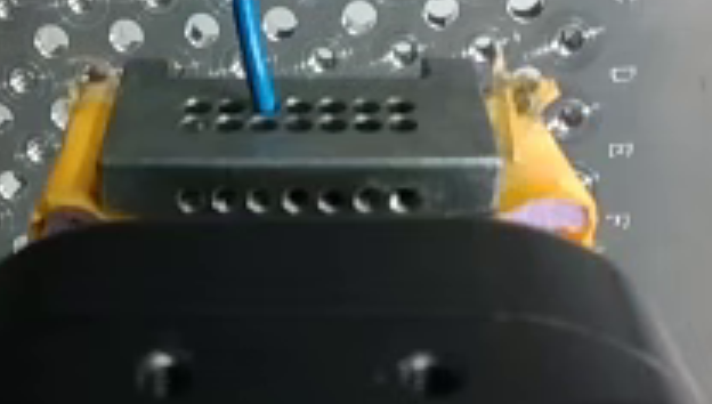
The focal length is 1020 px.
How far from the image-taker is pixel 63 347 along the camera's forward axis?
0.08 meters

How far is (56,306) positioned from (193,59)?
0.19 meters

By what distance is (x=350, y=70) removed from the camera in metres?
0.26

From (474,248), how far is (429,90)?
0.04 metres

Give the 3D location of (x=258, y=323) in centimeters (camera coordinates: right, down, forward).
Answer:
(-0.8, 1.0, 8.0)

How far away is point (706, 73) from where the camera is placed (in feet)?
0.85

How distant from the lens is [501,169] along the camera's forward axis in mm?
121

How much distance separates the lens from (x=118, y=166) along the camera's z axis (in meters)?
0.12

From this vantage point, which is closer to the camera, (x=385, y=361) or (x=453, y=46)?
(x=385, y=361)

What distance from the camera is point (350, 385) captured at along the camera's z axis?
2.95 inches

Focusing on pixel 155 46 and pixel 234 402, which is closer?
pixel 234 402

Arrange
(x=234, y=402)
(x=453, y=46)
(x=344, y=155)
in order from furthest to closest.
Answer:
1. (x=453, y=46)
2. (x=344, y=155)
3. (x=234, y=402)

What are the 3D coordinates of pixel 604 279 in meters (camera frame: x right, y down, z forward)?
(0.021, 0.007, 0.090)

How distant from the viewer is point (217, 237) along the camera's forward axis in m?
0.09

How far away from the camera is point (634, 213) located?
275 millimetres

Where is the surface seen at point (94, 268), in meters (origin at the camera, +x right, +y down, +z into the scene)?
(-0.022, 0.006, 0.085)

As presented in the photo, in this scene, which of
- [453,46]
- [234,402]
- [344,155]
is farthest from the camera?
[453,46]

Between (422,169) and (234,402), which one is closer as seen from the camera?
(234,402)

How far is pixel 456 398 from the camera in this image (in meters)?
0.07

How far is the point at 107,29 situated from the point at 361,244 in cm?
18.8

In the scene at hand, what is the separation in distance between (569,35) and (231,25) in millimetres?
84
